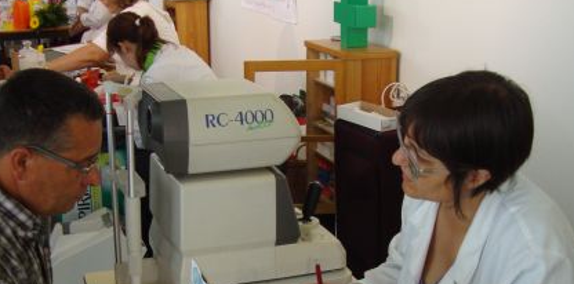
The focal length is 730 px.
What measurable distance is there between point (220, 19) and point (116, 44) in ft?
7.66

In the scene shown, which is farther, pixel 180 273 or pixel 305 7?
pixel 305 7

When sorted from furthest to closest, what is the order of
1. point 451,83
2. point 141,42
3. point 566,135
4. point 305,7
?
point 305,7
point 141,42
point 566,135
point 451,83

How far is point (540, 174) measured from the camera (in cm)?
242

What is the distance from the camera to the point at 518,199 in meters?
1.28

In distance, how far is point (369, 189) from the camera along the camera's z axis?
272 centimetres

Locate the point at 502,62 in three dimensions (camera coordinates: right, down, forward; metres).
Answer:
(0.72, -0.26, 2.52)

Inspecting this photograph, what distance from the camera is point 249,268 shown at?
140 centimetres

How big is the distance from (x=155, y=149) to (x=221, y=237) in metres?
0.21

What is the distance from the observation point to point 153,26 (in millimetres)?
3382

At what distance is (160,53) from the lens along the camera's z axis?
3.34 meters

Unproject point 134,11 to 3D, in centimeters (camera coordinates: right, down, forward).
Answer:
(-78, -67, 377)

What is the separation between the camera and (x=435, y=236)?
145 cm

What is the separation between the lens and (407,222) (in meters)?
1.55

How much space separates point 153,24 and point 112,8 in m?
0.93

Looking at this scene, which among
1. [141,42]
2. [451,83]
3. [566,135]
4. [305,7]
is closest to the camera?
[451,83]

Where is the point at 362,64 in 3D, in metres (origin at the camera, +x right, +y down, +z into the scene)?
(0.31, -0.32, 3.08)

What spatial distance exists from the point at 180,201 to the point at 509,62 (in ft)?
5.00

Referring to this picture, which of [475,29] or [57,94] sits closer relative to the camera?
[57,94]

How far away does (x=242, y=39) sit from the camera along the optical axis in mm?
5128

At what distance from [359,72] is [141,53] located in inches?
39.4

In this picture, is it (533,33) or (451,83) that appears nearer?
(451,83)

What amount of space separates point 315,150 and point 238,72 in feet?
6.74
